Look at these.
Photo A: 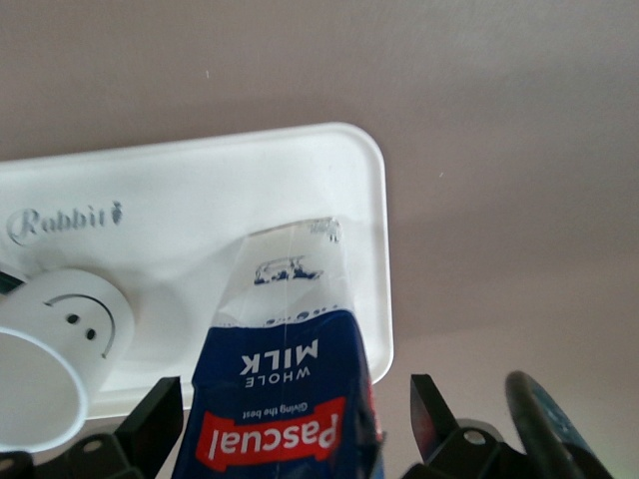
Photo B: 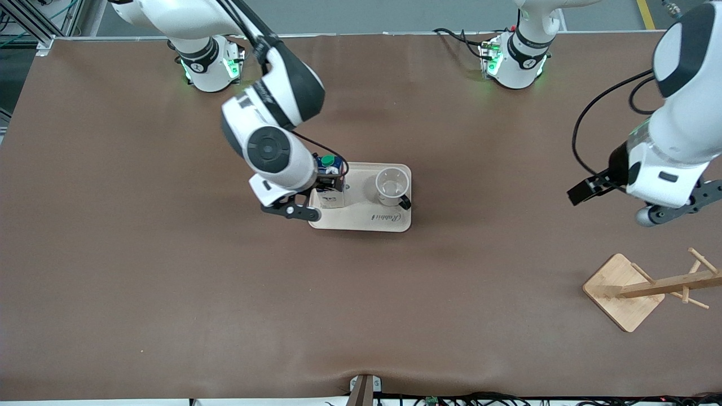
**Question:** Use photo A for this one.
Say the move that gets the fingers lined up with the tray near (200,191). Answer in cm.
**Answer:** 7.2 cm left, then 8.2 cm up.

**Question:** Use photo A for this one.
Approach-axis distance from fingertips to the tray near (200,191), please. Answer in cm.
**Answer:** About 11.4 cm.

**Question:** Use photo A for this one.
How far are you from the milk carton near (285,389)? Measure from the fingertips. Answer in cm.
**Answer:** About 3.0 cm.

